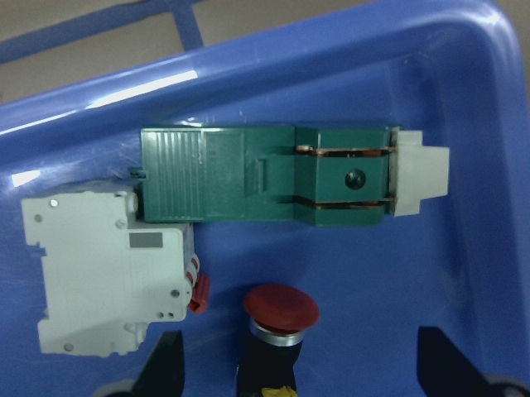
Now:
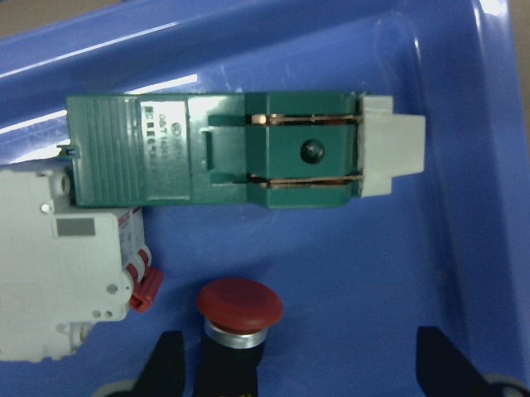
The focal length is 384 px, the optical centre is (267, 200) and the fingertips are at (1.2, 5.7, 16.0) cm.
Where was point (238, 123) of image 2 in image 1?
[289, 152]
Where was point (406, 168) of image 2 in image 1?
[432, 192]
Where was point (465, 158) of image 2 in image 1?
[479, 171]
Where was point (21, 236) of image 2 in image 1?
[98, 247]
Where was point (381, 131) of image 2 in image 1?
[412, 160]
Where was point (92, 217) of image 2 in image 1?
[160, 231]
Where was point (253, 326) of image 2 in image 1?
[293, 327]
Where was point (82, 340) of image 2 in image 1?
[143, 337]
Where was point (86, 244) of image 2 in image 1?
[154, 255]
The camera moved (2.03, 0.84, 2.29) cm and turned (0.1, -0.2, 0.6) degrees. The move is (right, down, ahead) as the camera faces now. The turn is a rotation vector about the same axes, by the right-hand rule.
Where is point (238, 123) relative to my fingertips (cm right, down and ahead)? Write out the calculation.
Match in image 1: (289, 152)
Lens distortion: small
Without the rotation = (289, 152) rotated by (-0.1, 0.2, -0.6) degrees = (290, 152)
Shift in x = 290 − 238 = 52 px
Pixels from centre = 290 − 267 = 23 px
Depth = (focal length × move right − pixels from centre × move ahead) / shift = (384 × 2.03 − 23 × 2.29) / 52 = (779.52 − 52.67) / 52 = 726.85 / 52 = 14.0 cm
Right of the camera = (x − centre x) × depth / focal length = (238 − 267) × 14.0 / 384 = -1.1 cm
Down from the camera = (y − centre y) × depth / focal length = (123 − 200) × 14.0 / 384 = -2.8 cm
Offset = (right, down, depth) − fingertips = (-1.1, -2.8, 14.0) − (1.2, 5.7, 16.0) = (-2.3, -8.5, -2.0) cm
Between the fingers? no
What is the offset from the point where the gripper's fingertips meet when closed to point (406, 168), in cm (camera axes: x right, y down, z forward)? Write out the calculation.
Match in image 1: (432, 192)
Lens distortion: small
Without the rotation = (432, 192) rotated by (-0.1, 0.2, -0.6) degrees = (433, 191)
Shift in x = 433 − 406 = 27 px
Pixels from centre = 433 − 267 = 166 px
Depth = (focal length × move right − pixels from centre × move ahead) / shift = (384 × 2.03 − 166 × 2.29) / 27 = (779.52 − 380.14) / 27 = 399.38 / 27 = 14.8 cm
Right of the camera = (x − centre x) × depth / focal length = (406 − 267) × 14.8 / 384 = 5.4 cm
Down from the camera = (y − centre y) × depth / focal length = (168 − 200) × 14.8 / 384 = -1.2 cm
Offset = (right, down, depth) − fingertips = (5.4, -1.2, 14.8) − (1.2, 5.7, 16.0) = (4.2, -6.9, -1.2) cm
Between the fingers? no
